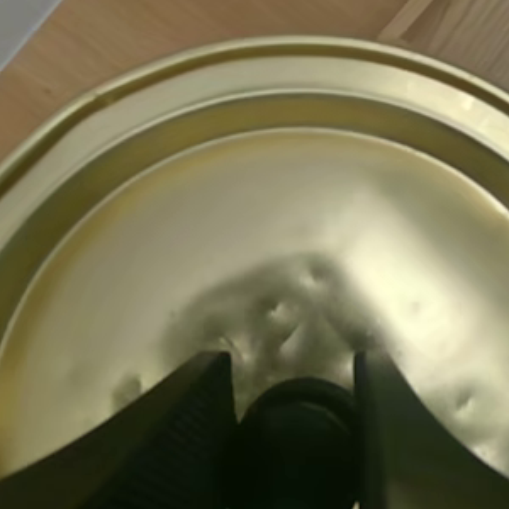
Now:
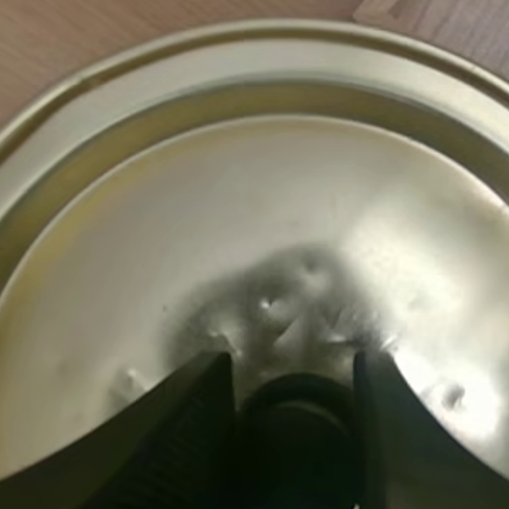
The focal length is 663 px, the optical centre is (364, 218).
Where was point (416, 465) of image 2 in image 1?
on the gripper
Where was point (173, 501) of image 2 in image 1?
on the gripper
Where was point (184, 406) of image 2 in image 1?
on the gripper
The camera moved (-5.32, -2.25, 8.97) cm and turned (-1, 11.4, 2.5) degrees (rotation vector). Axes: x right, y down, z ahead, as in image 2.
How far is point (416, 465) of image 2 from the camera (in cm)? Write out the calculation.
In image 1: it moves with the camera, so can't triangulate
Depth by eye ≈ 7.8 cm
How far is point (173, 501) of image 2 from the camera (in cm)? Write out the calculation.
In image 1: it moves with the camera, so can't triangulate
Depth by eye ≈ 9.4 cm
